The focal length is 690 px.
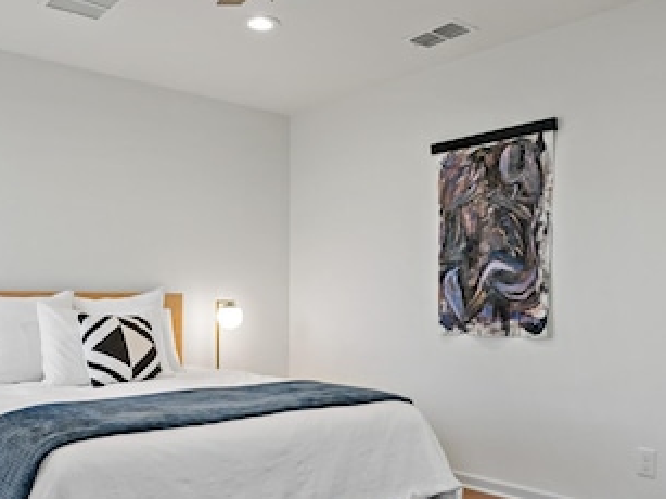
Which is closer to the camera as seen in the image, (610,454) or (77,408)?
(77,408)

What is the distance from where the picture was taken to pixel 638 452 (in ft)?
10.6

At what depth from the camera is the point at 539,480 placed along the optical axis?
3643 mm

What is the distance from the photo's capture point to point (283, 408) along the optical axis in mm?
2624

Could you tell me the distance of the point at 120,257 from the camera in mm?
4498

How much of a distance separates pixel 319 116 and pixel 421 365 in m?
2.04

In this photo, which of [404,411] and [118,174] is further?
[118,174]

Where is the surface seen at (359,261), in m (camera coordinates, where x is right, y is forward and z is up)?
(0.18, 4.78, -0.09)

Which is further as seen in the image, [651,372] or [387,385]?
[387,385]

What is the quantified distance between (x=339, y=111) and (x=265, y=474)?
318 cm

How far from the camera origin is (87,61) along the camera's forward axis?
426cm

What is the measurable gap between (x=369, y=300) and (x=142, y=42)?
2.13 meters

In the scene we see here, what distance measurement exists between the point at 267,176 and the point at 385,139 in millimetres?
1093

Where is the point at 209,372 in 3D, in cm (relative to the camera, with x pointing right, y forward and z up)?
(-72, 396, -72)

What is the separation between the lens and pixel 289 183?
5422 millimetres

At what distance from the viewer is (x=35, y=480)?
1.97 m

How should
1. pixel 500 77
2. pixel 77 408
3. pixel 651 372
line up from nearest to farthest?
pixel 77 408 → pixel 651 372 → pixel 500 77

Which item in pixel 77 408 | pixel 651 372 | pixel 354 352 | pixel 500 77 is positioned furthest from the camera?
pixel 354 352

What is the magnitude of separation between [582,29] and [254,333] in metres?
2.98

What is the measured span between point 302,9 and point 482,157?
4.27 ft

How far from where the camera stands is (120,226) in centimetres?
451

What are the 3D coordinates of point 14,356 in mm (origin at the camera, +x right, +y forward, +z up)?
(-1644, 3511, -559)

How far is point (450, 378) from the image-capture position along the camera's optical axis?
13.5 ft
